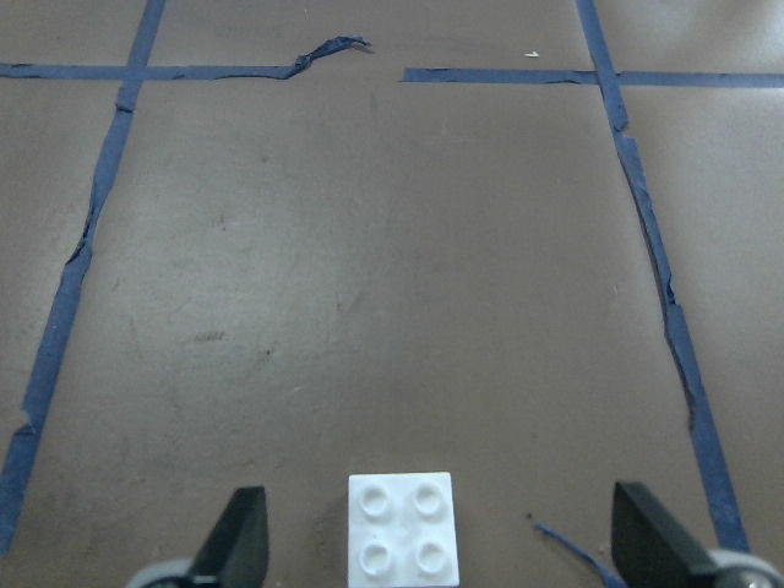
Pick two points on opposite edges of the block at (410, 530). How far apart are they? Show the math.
Real span ~ 3.1 cm
Edges: (349, 530), (455, 530)
Span in pixels = 455 - 349 = 106 px
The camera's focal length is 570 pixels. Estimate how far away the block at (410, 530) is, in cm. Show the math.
Depth = focal length * real span / span in pixels = 570 * 3.1 / 106 = 16.7 cm
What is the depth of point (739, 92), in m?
0.291
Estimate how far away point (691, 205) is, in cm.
25.5
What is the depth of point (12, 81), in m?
0.282
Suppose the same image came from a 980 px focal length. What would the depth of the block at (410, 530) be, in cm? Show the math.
Depth = focal length * real span / span in pixels = 980 * 3.1 / 106 = 28.7 cm
